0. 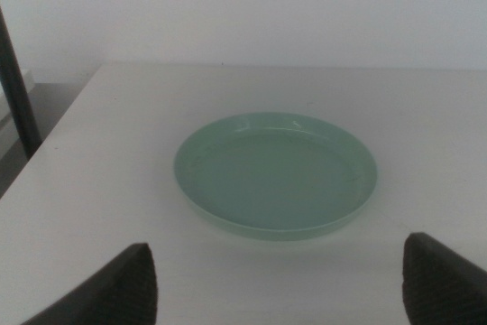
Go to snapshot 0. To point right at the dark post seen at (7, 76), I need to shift 24cm left and 1cm up.
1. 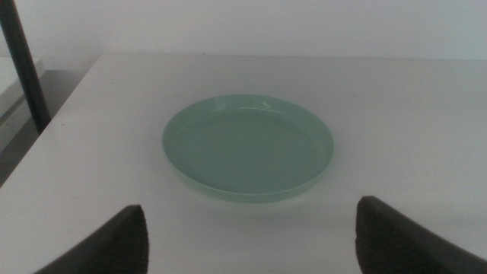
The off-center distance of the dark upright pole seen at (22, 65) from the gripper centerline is 24cm left.
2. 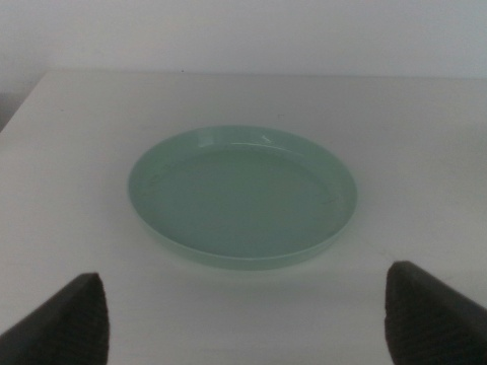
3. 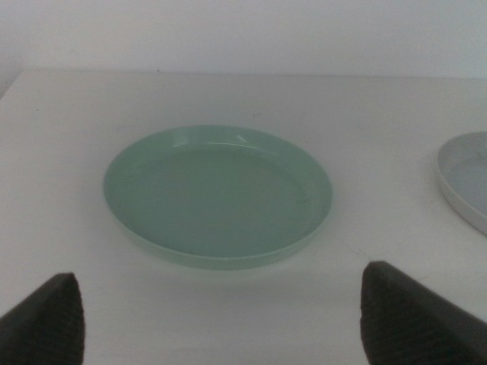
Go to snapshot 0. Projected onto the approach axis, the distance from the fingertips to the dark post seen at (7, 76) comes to 27cm.
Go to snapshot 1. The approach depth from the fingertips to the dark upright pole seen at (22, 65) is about 27cm.
